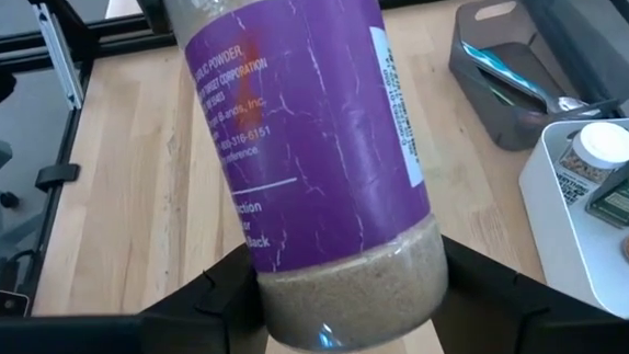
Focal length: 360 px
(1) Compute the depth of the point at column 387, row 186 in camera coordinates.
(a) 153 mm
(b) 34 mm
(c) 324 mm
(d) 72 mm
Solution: d
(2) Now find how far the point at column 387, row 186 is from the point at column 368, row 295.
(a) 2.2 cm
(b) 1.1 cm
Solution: a
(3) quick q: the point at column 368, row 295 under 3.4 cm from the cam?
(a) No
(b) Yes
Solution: a
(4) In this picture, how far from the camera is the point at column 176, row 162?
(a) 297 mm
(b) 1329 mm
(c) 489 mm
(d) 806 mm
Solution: c
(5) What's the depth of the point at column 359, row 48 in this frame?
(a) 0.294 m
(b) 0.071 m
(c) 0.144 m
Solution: b
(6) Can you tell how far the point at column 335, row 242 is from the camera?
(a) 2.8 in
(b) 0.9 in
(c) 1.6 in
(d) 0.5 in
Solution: a
